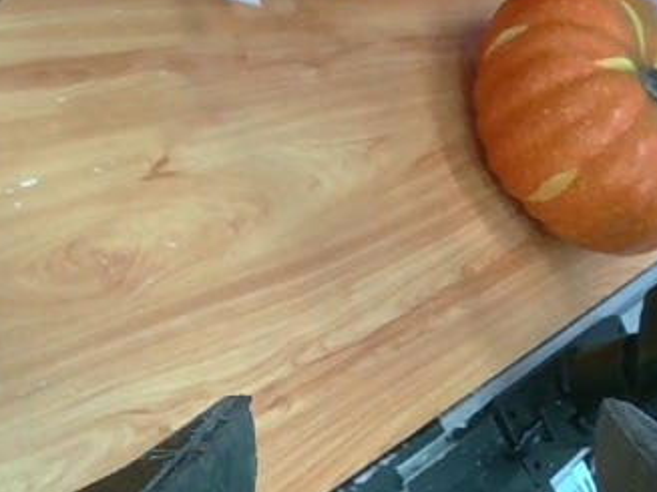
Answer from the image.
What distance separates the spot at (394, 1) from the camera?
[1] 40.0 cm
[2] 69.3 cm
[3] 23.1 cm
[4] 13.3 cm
2
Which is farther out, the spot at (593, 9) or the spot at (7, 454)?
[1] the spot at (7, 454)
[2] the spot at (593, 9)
2
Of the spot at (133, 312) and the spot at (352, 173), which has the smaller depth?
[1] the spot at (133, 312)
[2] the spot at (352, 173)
1
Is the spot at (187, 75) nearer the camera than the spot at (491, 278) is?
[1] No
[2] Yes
2
